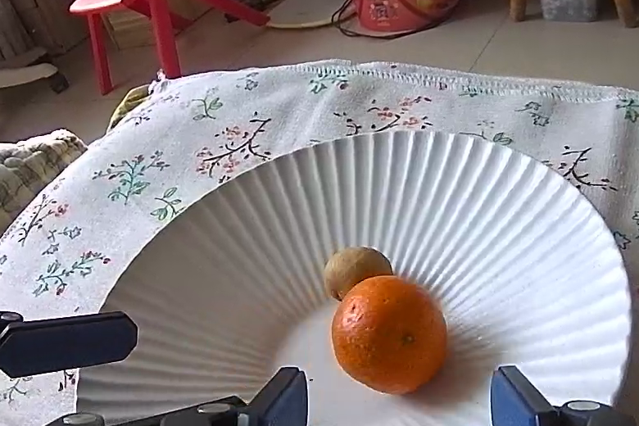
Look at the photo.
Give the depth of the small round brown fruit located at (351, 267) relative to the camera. 23.2 cm
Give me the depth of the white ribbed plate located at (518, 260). 23.3 cm
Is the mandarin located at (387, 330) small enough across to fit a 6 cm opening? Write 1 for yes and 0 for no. 1
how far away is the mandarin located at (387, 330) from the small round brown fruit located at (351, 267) 3.9 cm
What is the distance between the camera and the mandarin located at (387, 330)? 20.2 cm
